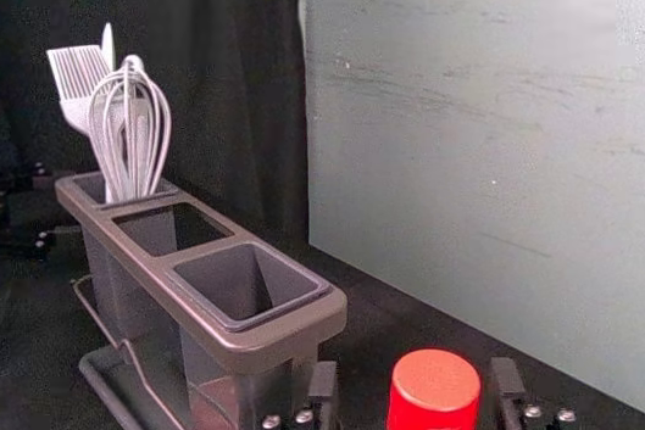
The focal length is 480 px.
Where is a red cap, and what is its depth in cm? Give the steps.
Pixel: (433, 403)
Opposite edges: (388, 401), (478, 412)
Size in the image = √((478 − 388)² + (412 − 401)²) = 91 px
Real size ≈ 2.9 cm
Distance from the camera = focal length × real size ÷ size in the image = 480 × 2.9 ÷ 91 = 15.3 cm
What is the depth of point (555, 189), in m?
0.685
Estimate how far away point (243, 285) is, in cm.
25.7
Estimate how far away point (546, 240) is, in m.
0.715
